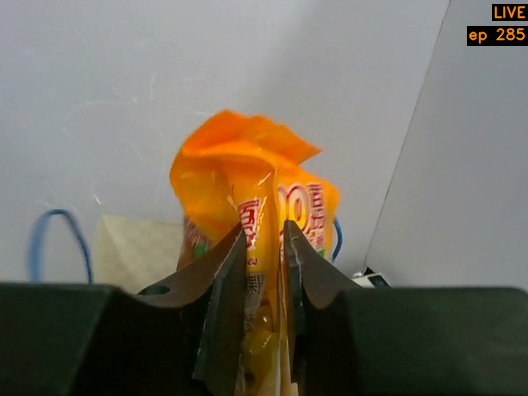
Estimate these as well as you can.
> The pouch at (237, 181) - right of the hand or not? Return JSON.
{"answer": false}
